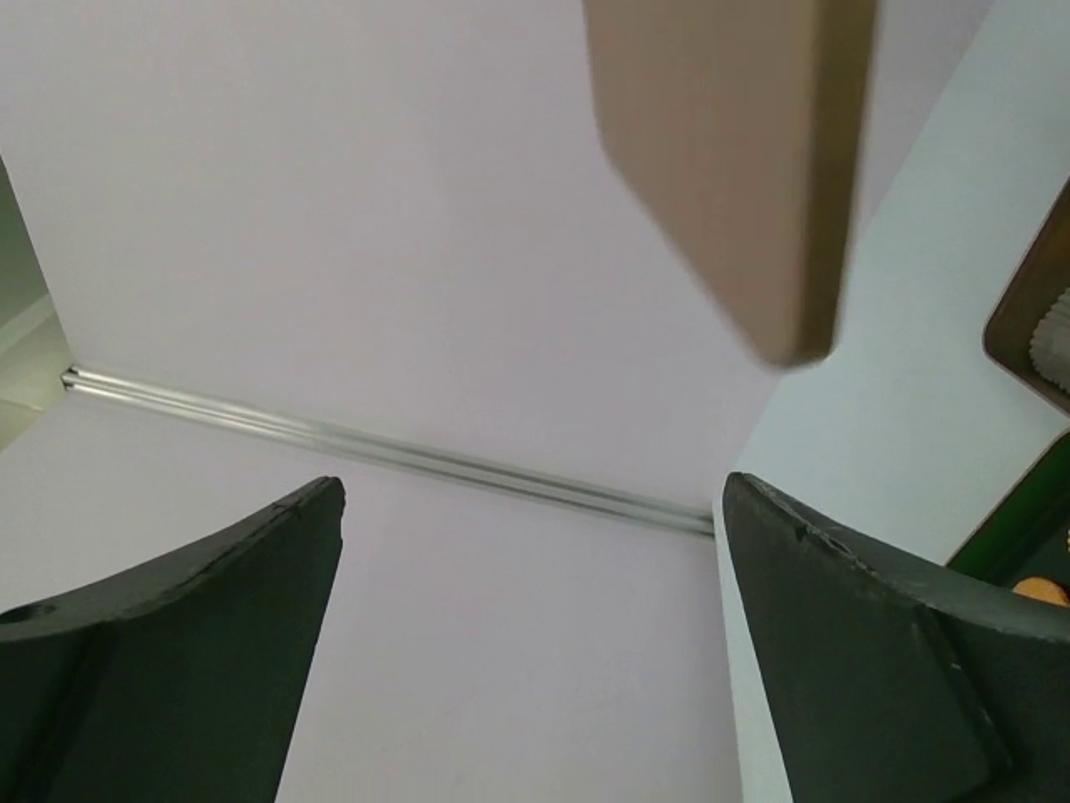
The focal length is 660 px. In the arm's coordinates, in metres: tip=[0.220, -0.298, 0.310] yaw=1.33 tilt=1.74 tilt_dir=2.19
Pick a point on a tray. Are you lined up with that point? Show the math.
Tray: at (1024, 544)
Going straight down, the gripper lands: right of the picture
Offset right in the picture: about -0.024 m
Offset up in the picture: about 0.219 m
Picture right, in the arm's axes = (cos(yaw), sin(yaw)) = (cos(1.33), sin(1.33)) = (0.238, 0.971)
Picture up, in the arm's axes = (-sin(yaw), cos(yaw)) = (-0.971, 0.238)
Move = offset right * picture right + offset up * picture up = -0.024 * (0.238, 0.971) + 0.219 * (-0.971, 0.238) = (-0.218, 0.029) m
Target = tip + move = (0.220, -0.298) + (-0.218, 0.029) = (0.002, -0.269) m
Distance to move = sqrt((-0.218)^2 + 0.029^2) = 0.220 m
Lined up (within 0.02 m)? 0.220 >= 0.02, so no
